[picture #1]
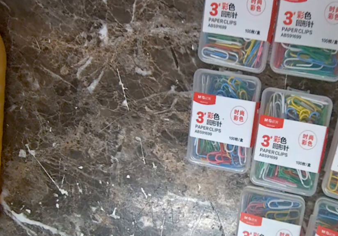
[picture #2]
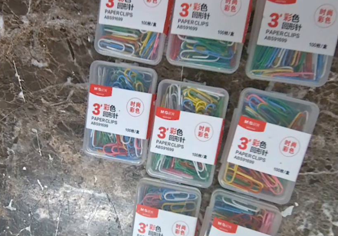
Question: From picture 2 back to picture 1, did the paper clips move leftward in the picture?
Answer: No

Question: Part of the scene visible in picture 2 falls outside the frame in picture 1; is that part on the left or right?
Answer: Right

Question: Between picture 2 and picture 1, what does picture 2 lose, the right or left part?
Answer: Left

